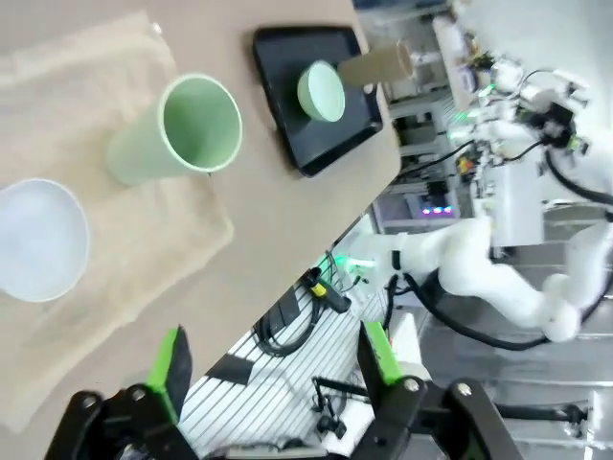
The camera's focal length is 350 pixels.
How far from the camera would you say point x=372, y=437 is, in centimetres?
8.2 centimetres
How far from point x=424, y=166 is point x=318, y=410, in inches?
79.9 inches
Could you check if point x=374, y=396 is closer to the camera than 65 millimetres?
no
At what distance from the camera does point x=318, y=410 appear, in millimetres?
801 millimetres
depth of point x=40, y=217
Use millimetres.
293 millimetres
